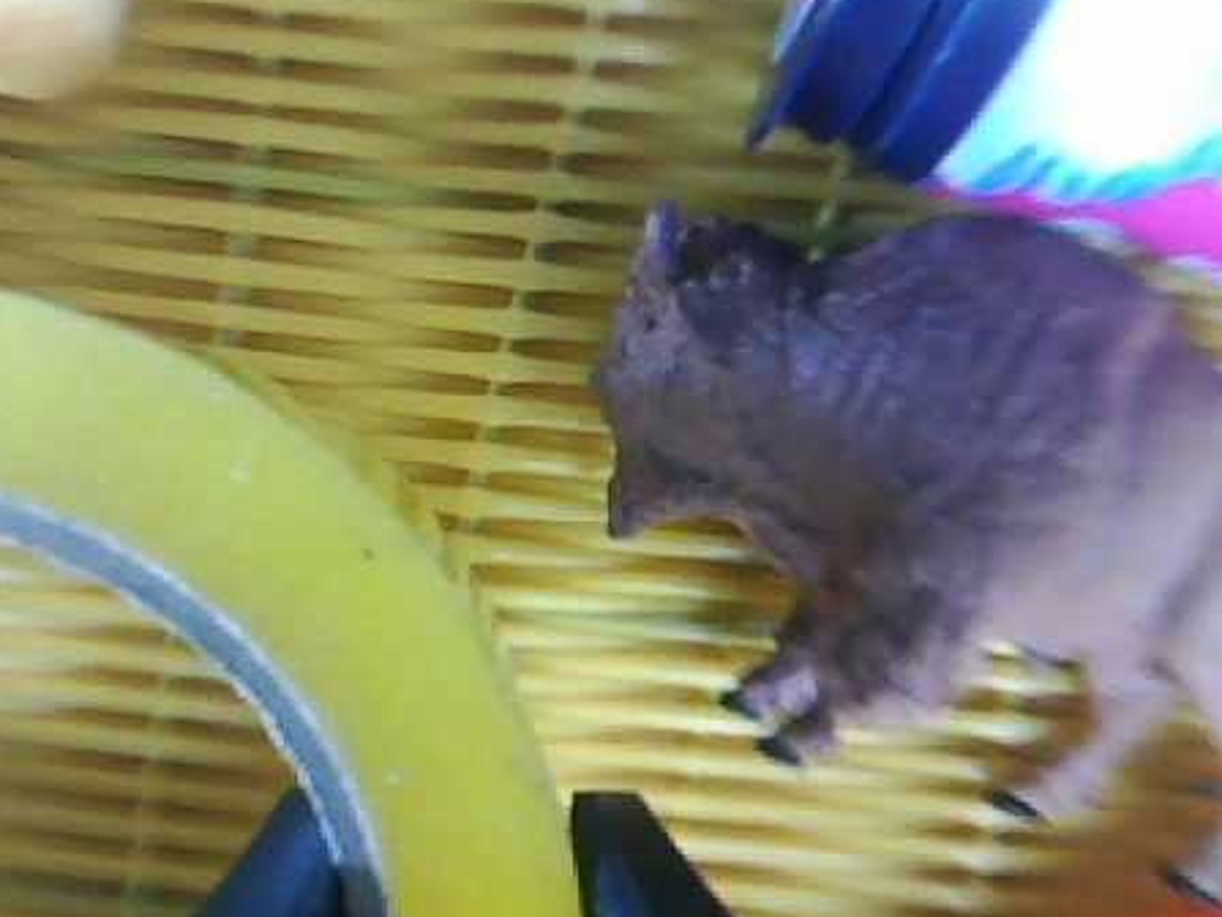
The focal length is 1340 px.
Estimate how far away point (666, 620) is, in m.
0.17
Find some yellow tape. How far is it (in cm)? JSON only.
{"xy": [115, 457], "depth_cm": 8.8}
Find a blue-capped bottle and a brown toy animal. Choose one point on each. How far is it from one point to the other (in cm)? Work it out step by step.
Blue-capped bottle: at (1073, 50), depth ≈ 12.1 cm
Brown toy animal: at (961, 457), depth ≈ 13.9 cm
Gap across the image ≈ 3.5 cm
Depth gap = 13.9 − 12.1 = 1.8 cm
Distance = √(gap across the image² + depth gap²) = √(3.5² + 1.8²) = 3.9 cm
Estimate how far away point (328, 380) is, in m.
0.17
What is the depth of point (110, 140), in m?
0.16
